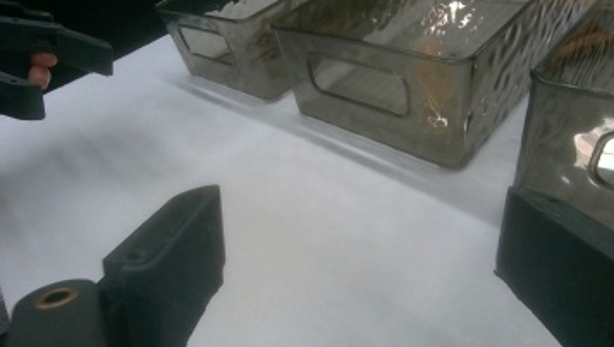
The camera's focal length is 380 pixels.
depth from camera for pixel column 504, row 165
Options: 22.6 centimetres | 11.1 centimetres
Answer:
22.6 centimetres
the depth at pixel column 546, row 9?
Options: 15.7 centimetres | 23.0 centimetres
Answer:
23.0 centimetres
Tell me whether pixel column 399, row 272 is closer to the camera than pixel column 74, row 301.
Options: No | Yes
Answer:
No
If I'm looking through this camera, how far away is pixel column 315, row 102?
Options: 29.2 centimetres | 62.9 centimetres | 13.6 centimetres | 6.3 centimetres
Answer:
29.2 centimetres
In this picture, how far from the camera is pixel column 16, row 6?
Options: 28.9 centimetres | 48.6 centimetres
Answer:
28.9 centimetres
Quick one: depth of pixel column 289, row 169?
Options: 27.2 centimetres | 50.8 centimetres | 95.1 centimetres | 178.0 centimetres
Answer:
27.2 centimetres
What's the straight distance from pixel column 289, row 169 over to pixel column 504, row 165?
Options: 21.6 centimetres | 14.3 centimetres
Answer:
14.3 centimetres
